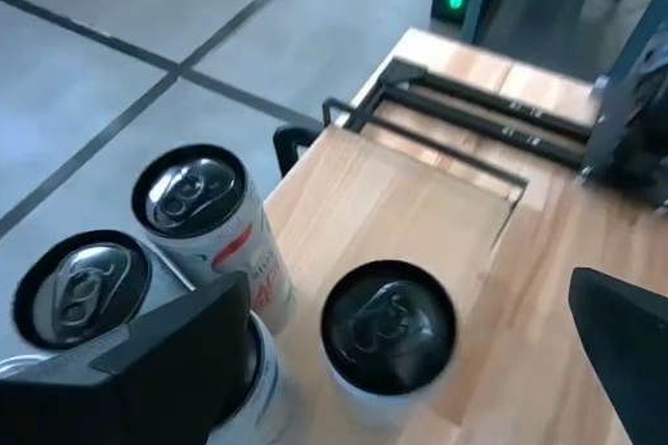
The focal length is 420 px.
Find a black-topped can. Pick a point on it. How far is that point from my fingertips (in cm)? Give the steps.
Where the fingertips would meet: pixel (408, 292), depth ≈ 11.0 cm
Black-topped can: pixel (386, 326), depth ≈ 16.2 cm
Ahead = object depth - fingertip depth = 16.2 - 11.0 = 5.2 cm
Right of the fingertips ≈ -0.3 cm
Down from the fingertips ≈ 2.2 cm
Straight-line distance = sqrt(ahead^2 + right^2 + down^2) = sqrt(5.2^2 + (-0.3)^2 + 2.2^2) = 5.7 cm
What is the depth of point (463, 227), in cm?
36.9
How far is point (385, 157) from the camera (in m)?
0.409
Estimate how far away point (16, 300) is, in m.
0.163
